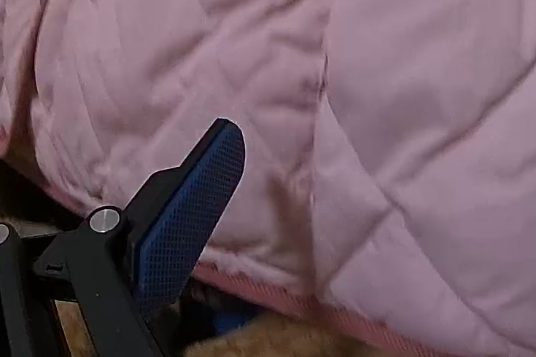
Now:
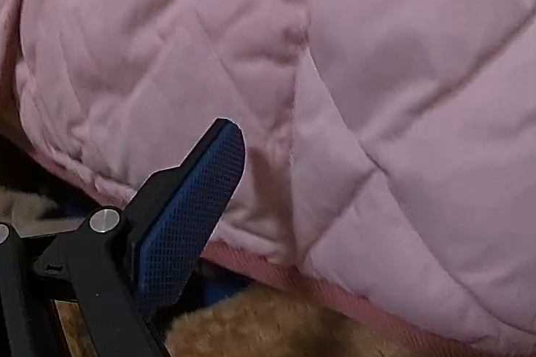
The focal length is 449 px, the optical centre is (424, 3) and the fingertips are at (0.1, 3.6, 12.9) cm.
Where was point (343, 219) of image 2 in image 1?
[362, 253]
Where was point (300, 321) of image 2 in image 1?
[315, 348]
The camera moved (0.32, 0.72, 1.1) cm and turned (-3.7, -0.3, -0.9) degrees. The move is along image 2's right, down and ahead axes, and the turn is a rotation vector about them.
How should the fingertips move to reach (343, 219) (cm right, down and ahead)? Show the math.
Match in image 1: (362, 253)
Lens distortion: noticeable, but triangulation still works here
With the camera's turn undone = (362, 253) rotated by (3.7, 0.3, 0.9) degrees = (363, 215)
Shift in x = 363 - 343 = 20 px
Pixels from centre = 363 - 424 = -61 px
Depth = (focal length * move right - pixels from centre * move ahead) / shift = (449 * 0.32 - (-61) * 1.1) / 20 = (143.68 - (-67.1)) / 20 = 210.78 / 20 = 10.5 cm
Right of the camera ≈ -2.1 cm
Down from the camera ≈ 5.5 cm
From the fingertips = (right, down, depth) - fingertips = (-2.1, 5.5, 10.5) - (0.1, 3.6, 12.9) = (-2.2, 1.9, -2.4) cm
Is that point where the fingertips would close? maybe
